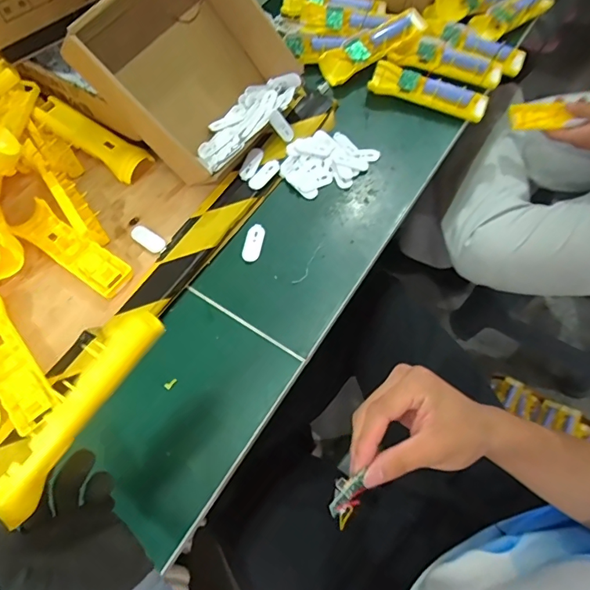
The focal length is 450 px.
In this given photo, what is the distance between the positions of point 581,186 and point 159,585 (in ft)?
3.123

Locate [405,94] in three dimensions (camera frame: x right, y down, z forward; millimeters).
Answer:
(153, -278, 613)

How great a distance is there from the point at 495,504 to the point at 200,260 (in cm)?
41.5

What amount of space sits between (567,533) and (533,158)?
642 mm

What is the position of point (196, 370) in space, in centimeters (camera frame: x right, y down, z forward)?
(-10.4, 8.0, 48.0)

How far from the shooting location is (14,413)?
436 mm

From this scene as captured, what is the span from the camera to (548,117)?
696 millimetres

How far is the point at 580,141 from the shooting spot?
2.340ft

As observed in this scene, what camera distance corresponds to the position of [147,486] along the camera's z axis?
0.435 m

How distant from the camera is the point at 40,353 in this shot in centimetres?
47.3

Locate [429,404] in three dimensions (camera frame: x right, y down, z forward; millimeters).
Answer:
(102, 83, 341)

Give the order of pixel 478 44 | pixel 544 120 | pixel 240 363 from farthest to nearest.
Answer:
1. pixel 544 120
2. pixel 478 44
3. pixel 240 363

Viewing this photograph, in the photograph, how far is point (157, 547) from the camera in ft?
1.354

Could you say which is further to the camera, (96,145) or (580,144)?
(580,144)

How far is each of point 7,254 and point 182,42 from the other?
1.050 ft

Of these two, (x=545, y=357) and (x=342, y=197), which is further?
(x=545, y=357)

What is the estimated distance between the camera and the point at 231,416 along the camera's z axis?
1.532 feet

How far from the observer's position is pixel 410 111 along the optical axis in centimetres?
62.1

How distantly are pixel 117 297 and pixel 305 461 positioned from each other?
0.328 metres

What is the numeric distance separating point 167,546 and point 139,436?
102 millimetres

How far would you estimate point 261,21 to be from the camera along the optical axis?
53.7 cm

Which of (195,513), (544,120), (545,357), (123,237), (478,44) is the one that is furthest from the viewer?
(545,357)

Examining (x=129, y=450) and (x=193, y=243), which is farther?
(x=193, y=243)
